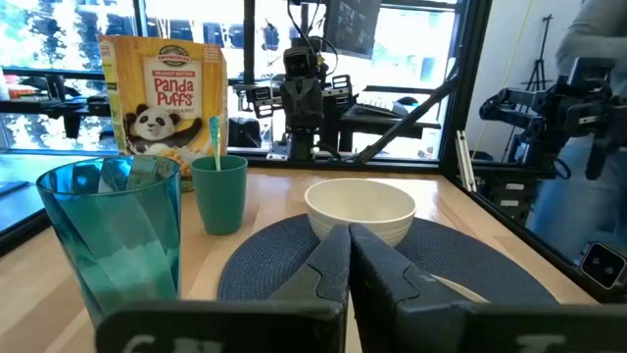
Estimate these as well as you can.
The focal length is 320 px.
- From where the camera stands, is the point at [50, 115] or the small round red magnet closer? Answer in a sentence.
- I don't see the small round red magnet anywhere in the frame.
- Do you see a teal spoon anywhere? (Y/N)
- Y
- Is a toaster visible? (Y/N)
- N
